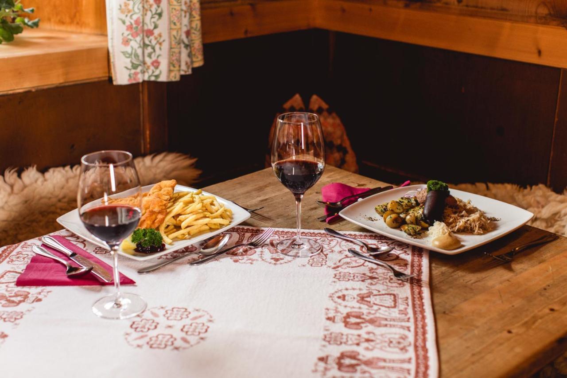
Measured across, the glass of red wine at pixel (x=111, y=217) comes to 0.07m.
From one end to the other, the glass of red wine at pixel (x=111, y=217) is roughly 0.21m.
From the viewpoint of this photo, the plate of schnitzel and fries at pixel (x=168, y=219) is 1.40m away.
